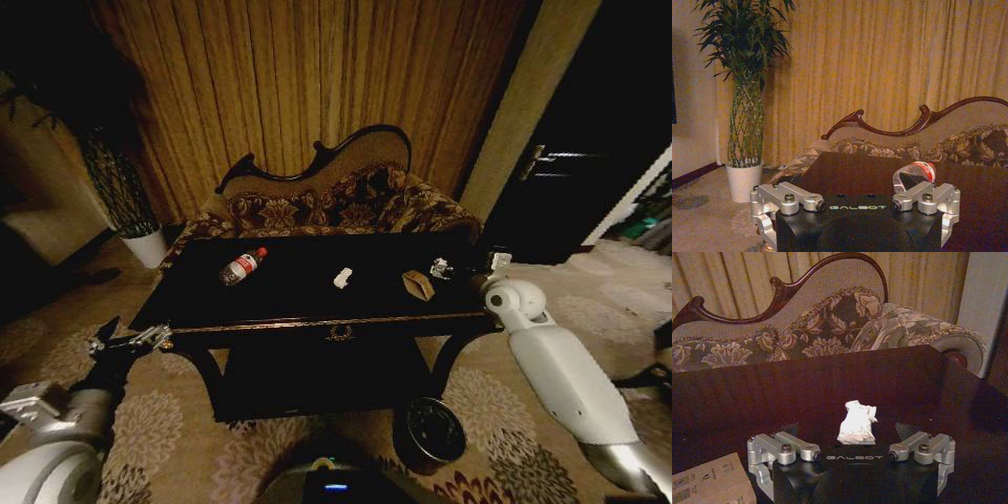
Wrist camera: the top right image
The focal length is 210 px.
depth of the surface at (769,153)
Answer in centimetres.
258.0 centimetres, roughly.
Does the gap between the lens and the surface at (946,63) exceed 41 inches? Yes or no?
Yes
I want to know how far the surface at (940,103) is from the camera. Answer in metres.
Somewhere near 2.275 metres.
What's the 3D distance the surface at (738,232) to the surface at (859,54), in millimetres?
Just about 2021 millimetres.
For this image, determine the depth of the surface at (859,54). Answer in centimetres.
Somewhere near 230.1 centimetres.
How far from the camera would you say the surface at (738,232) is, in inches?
Estimated at 58.9 inches.
